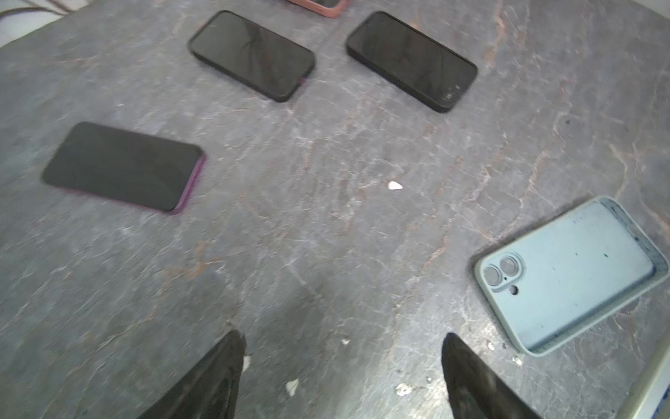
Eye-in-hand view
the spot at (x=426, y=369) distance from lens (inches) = 7.1
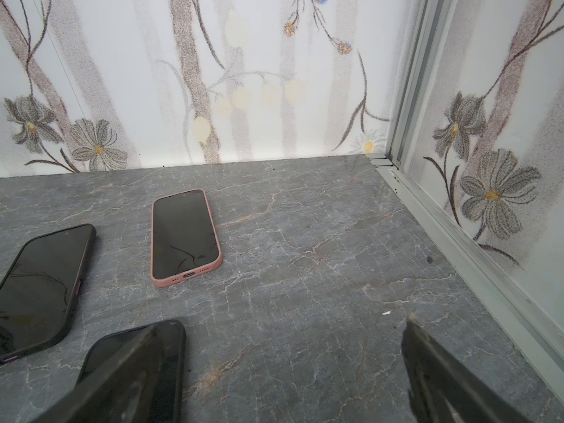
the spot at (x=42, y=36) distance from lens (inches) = 14.4
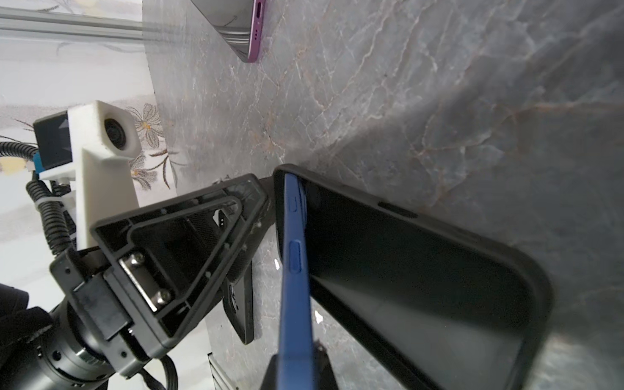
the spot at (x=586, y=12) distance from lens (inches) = 2.8
